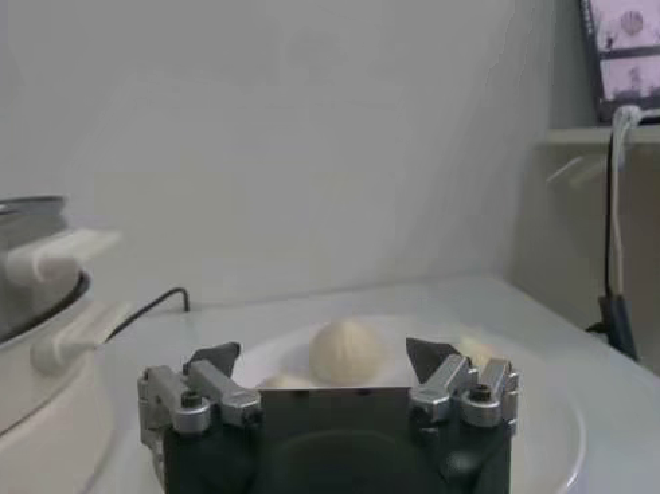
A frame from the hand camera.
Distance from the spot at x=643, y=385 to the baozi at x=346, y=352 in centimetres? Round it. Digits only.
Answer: 27
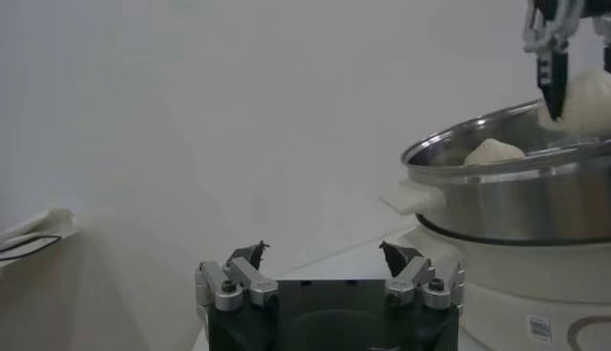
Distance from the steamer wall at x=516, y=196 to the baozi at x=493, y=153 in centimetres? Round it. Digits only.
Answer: 17
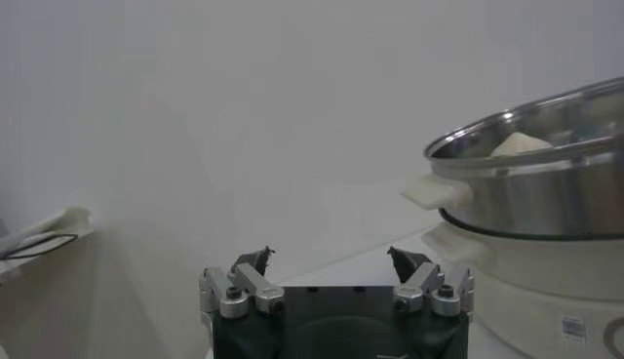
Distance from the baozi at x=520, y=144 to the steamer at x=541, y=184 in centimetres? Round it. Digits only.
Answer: 17
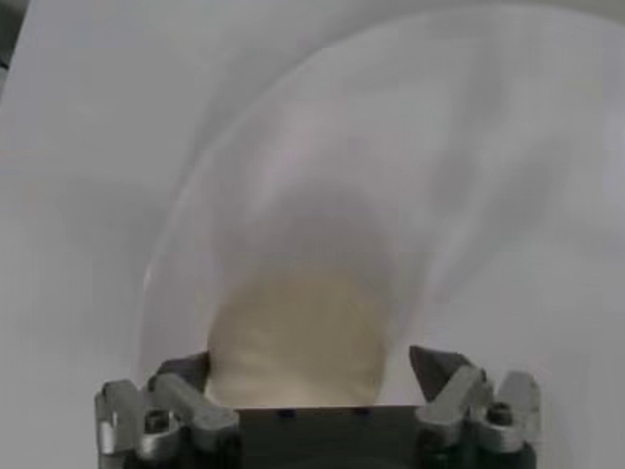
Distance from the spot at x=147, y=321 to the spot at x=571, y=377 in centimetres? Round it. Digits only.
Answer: 20
